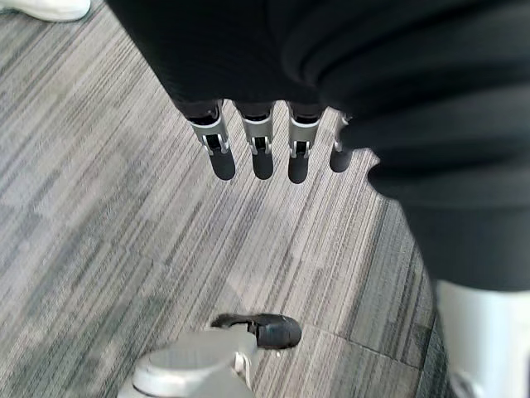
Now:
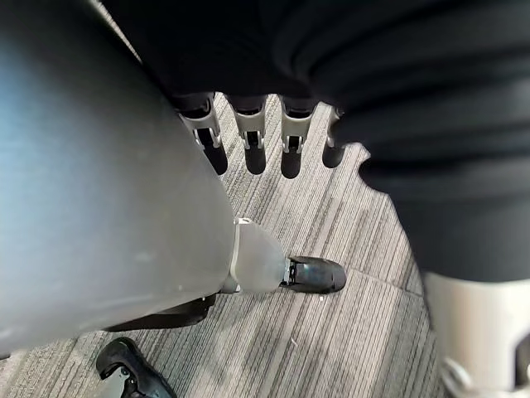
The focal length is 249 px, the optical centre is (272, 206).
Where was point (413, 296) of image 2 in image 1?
[354, 345]
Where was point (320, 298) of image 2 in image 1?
[278, 353]
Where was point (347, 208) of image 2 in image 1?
[305, 266]
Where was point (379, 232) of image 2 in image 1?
[331, 289]
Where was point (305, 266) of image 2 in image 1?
[267, 328]
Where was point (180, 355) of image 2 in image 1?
out of view
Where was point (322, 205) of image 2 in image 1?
[283, 263]
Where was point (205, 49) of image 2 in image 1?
on the gripper
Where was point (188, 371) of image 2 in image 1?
out of view
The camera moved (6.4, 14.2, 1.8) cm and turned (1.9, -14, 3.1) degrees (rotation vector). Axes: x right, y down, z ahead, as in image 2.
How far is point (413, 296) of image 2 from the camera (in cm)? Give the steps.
Same point in image 1: (354, 345)
Lens distortion: small
Corrected for the turn = (354, 345) rotated by (-1.9, 14, -3.1) degrees = (441, 368)
Disparity in y = 368 - 296 = 72 px
Pixels from centre = 368 - 206 = 162 px
Depth = (focal length * move down - pixels from centre * move ahead) / disparity = (249 * 14.2 - 162 * 1.8) / 72 = (3535.8 - 291.6) / 72 = 3244.2 / 72 = 45.1 cm
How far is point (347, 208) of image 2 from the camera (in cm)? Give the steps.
Same point in image 1: (305, 266)
Lens distortion: small
Corrected for the turn = (305, 266) rotated by (-1.9, 14, -3.1) degrees = (375, 275)
Disparity in y = 275 - 208 = 67 px
Pixels from centre = 275 - 206 = 69 px
Depth = (focal length * move down - pixels from centre * move ahead) / disparity = (249 * 14.2 - 69 * 1.8) / 67 = (3535.8 - 124.2) / 67 = 3411.6 / 67 = 50.9 cm
